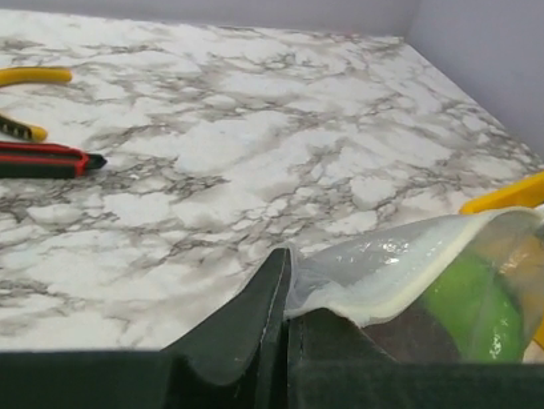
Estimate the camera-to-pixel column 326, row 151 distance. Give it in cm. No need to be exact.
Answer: 63
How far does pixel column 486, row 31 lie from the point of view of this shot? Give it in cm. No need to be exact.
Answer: 89
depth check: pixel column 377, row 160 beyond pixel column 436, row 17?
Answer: no
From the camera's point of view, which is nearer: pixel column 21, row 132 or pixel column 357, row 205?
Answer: pixel column 21, row 132
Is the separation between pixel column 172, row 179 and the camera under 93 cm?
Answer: yes
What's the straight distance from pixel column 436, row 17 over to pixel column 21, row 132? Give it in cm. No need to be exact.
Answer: 78
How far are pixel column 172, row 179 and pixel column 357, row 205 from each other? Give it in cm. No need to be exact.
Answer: 20
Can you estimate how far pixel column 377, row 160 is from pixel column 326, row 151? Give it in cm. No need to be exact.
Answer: 7
